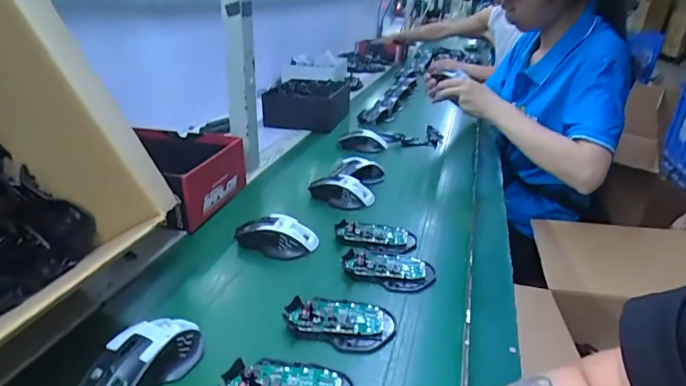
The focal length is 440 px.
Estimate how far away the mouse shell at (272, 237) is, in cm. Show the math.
Edge pixels: (240, 226), (315, 250)
Actual size ≈ 10.9 cm
Size in the image = √((315 - 240)² + (250 - 226)²) = 79 px
Depth = focal length × actual size / size in the image = 440 × 10.9 / 79 = 60.7 cm
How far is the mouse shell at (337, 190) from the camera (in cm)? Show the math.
Edge pixels: (316, 180), (372, 204)
Actual size ≈ 10.5 cm
Size in the image = √((372 - 316)² + (204 - 180)²) = 61 px
Depth = focal length × actual size / size in the image = 440 × 10.5 / 61 = 75.7 cm
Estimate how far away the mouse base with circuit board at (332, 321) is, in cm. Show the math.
Edge pixels: (283, 318), (396, 332)
Actual size ≈ 12.3 cm
Size in the image = √((396 - 283)² + (332 - 318)²) = 114 px
Depth = focal length × actual size / size in the image = 440 × 12.3 / 114 = 47.5 cm
